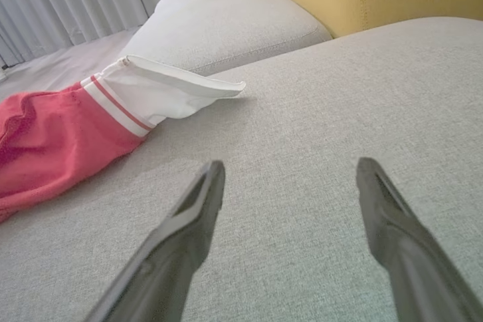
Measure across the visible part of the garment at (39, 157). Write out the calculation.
True span ~ 9.4 cm
Edge pixels: (11, 96), (57, 195)
Span in pixels = sqrt((57 - 11)**2 + (195 - 96)**2) = 109 px
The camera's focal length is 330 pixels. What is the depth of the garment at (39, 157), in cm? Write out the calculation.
Distance from the camera = focal length * true span / span in pixels = 330 * 9.4 / 109 = 28.5 cm
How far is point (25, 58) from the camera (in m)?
3.559
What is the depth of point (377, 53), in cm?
40.0
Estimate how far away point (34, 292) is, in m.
0.212
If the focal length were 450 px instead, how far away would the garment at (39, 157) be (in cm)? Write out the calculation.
Distance from the camera = focal length * true span / span in pixels = 450 * 9.4 / 109 = 38.8 cm
